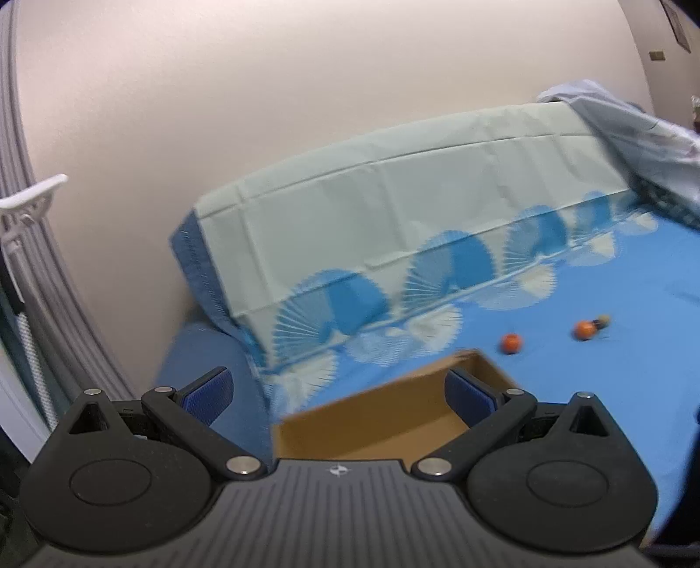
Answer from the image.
[INFO] farther one between point [344, 64] and point [73, 375]: Point [344, 64]
[INFO] d(point [344, 64], point [148, 435]): 897 mm
[INFO] distance camera to point [108, 168]: 659 mm
[INFO] estimated depth of point [93, 361]: 699 mm
